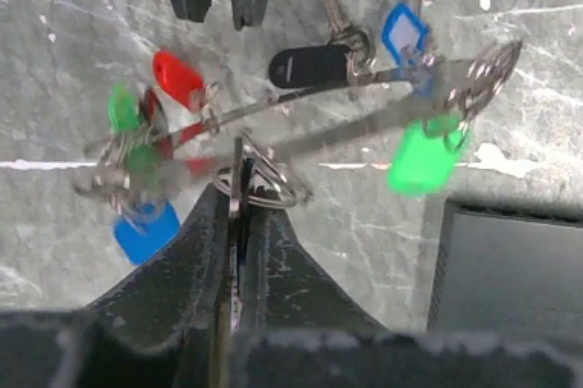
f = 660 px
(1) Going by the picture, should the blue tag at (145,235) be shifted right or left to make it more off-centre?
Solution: left
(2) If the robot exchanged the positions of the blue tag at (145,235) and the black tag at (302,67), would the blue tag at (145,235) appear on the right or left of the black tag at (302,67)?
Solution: right
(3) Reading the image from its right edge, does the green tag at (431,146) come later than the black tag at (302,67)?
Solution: no
